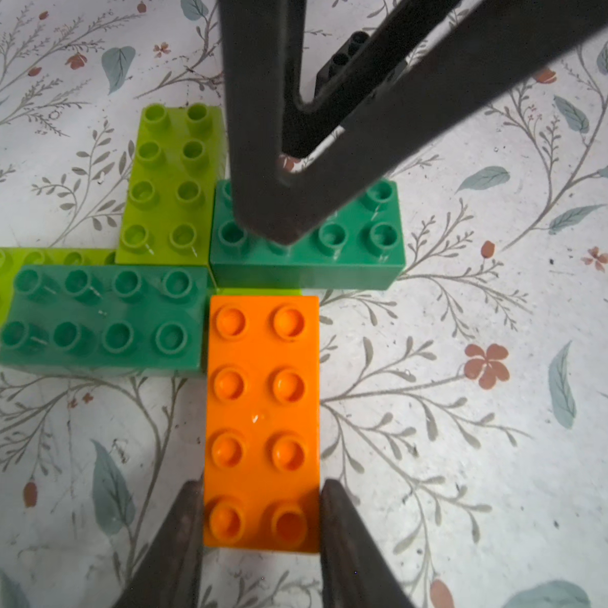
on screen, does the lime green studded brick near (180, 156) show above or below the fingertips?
above
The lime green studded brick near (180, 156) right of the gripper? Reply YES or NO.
NO
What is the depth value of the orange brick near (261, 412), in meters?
roughly 0.086 m
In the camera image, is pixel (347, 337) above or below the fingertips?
above
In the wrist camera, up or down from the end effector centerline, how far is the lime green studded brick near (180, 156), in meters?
up by 0.077 m
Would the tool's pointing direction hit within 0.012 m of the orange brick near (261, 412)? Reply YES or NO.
NO
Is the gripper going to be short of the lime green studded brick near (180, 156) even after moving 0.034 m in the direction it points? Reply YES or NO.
YES
